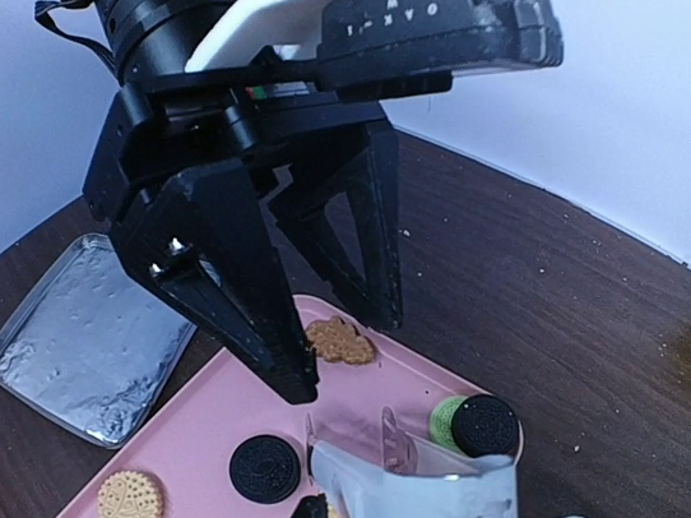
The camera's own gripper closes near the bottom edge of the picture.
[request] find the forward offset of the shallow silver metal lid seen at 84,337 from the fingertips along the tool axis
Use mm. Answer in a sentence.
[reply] Along the gripper's pointing direction, the shallow silver metal lid seen at 84,337 lies ahead of the fingertips by 213 millimetres.
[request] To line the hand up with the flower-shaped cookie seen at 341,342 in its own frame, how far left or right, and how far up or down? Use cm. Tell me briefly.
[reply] You'd move 1.4 centimetres left and 8.2 centimetres down.
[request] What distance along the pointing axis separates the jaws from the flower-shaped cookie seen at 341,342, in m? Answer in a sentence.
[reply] Along the tool axis, the flower-shaped cookie seen at 341,342 sits beyond the tool tip by 0.212 metres.
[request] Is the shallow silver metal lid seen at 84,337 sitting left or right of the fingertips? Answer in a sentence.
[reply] To line up with the shallow silver metal lid seen at 84,337, the gripper must shift left.
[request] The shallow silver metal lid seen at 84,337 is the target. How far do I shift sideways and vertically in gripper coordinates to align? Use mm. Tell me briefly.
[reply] You'd move 238 millimetres left and 87 millimetres down.
